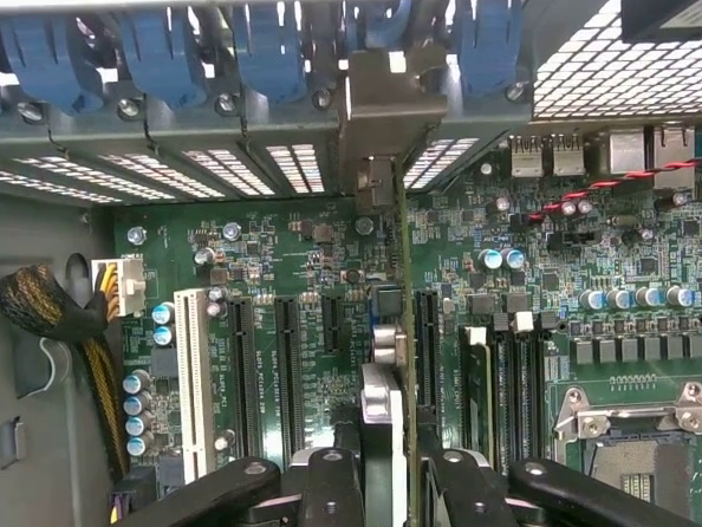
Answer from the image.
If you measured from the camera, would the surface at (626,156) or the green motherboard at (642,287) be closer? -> The surface at (626,156).
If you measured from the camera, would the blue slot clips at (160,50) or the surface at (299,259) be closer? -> The blue slot clips at (160,50).
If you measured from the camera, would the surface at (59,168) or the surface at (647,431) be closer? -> The surface at (59,168).
